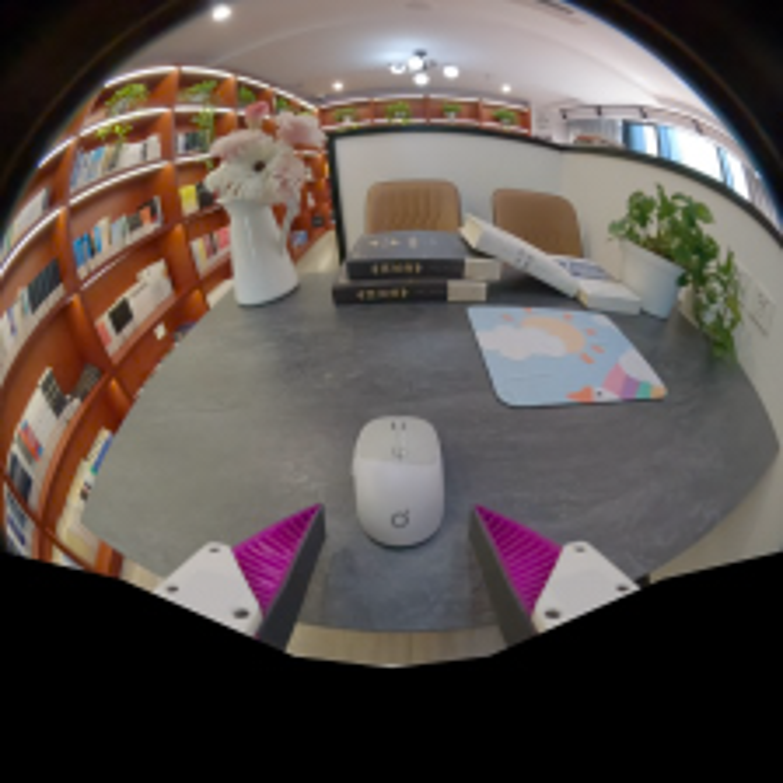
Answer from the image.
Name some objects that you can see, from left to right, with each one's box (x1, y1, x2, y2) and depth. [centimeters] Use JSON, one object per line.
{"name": "white vase", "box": [224, 199, 297, 304], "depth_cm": 47.1}
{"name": "black book", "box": [332, 266, 489, 304], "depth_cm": 44.3}
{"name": "black book", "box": [346, 231, 503, 280], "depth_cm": 43.8}
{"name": "white computer mouse", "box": [353, 416, 444, 545], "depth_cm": 20.2}
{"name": "brown chair", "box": [364, 178, 461, 234], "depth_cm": 114.4}
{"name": "white book", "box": [461, 213, 577, 297], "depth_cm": 40.2}
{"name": "light blue mouse pad", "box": [468, 308, 668, 405], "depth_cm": 33.1}
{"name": "brown chair", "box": [493, 189, 584, 259], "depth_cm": 93.6}
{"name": "white book", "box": [577, 280, 640, 315], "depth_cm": 41.2}

